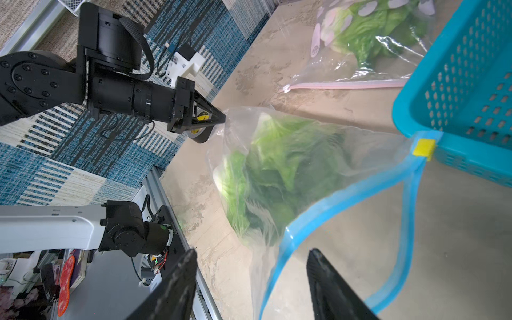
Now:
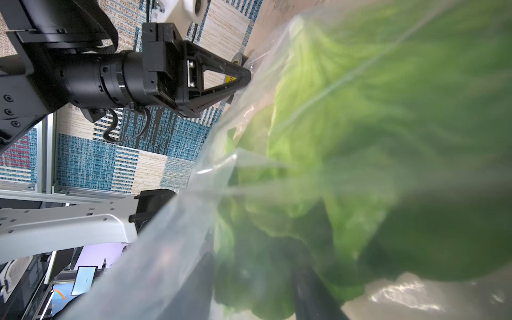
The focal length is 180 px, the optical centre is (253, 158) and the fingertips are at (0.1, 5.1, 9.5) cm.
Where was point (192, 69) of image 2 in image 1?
[194, 106]
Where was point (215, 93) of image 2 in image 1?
[205, 123]
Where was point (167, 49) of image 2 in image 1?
[190, 95]
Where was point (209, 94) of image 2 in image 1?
[202, 123]
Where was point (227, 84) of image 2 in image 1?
[212, 120]
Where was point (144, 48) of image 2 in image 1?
[177, 90]
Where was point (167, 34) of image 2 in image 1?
[191, 87]
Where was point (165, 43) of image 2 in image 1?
[190, 92]
